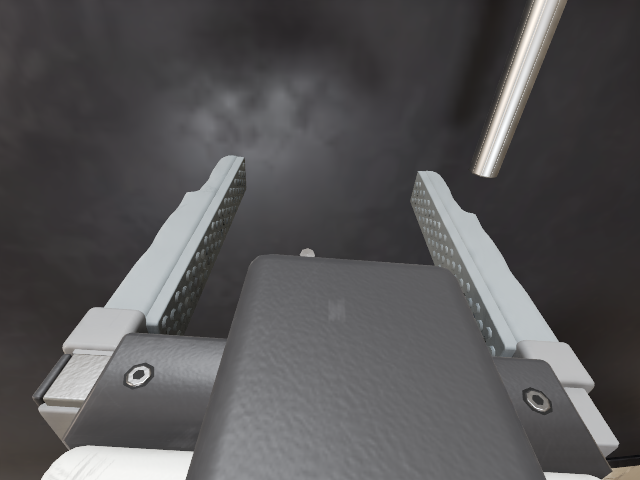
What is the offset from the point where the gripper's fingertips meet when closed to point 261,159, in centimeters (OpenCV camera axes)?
(-4.9, -3.1, 9.0)

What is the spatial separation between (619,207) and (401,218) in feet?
0.693

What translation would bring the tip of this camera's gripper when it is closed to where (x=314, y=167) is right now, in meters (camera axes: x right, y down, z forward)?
(-0.009, -0.027, 0.099)

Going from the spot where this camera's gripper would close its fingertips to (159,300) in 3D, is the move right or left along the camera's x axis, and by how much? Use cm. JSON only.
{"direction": "left", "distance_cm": 4.5}

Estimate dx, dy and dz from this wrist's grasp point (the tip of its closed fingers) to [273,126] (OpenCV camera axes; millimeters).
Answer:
(-38, -51, 77)

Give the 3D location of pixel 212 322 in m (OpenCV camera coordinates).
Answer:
(-0.110, 0.084, 0.352)

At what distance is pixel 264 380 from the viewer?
0.034 metres

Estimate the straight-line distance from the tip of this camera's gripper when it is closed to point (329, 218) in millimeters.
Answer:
128

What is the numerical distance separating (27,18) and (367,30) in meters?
0.196

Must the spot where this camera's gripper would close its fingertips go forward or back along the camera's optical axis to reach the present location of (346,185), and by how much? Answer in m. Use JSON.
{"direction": "forward", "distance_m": 0.111}

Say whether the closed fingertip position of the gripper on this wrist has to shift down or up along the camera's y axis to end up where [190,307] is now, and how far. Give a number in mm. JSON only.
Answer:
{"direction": "down", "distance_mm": 49}

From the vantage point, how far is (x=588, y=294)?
0.394 metres

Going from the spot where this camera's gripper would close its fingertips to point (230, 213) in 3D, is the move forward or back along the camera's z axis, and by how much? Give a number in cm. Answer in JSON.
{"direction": "back", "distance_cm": 2.8}

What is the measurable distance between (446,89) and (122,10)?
0.208 metres

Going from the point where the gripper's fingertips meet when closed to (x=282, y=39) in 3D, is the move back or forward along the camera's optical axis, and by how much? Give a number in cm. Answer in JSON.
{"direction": "forward", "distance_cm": 4.7}

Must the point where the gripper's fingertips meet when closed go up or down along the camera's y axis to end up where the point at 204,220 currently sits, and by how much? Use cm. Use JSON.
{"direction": "down", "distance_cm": 2.3}

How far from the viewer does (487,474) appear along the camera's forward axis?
1.14 inches

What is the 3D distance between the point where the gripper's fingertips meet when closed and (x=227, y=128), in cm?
11.3

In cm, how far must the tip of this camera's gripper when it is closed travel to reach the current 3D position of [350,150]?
10.3

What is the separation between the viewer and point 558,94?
0.830ft
